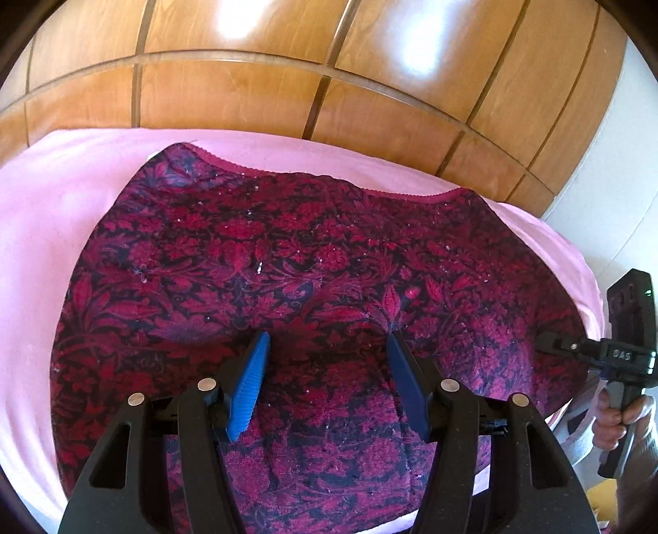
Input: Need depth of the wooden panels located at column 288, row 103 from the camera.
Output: Roughly 43.1 centimeters
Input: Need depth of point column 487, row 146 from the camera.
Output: Roughly 56.2 centimeters
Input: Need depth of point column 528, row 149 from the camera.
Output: Roughly 56.4 centimeters
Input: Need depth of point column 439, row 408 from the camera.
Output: Roughly 6.7 centimeters
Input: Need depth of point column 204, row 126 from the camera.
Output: Roughly 41.7 centimeters
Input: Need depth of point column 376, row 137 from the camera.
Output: Roughly 52.7 centimeters
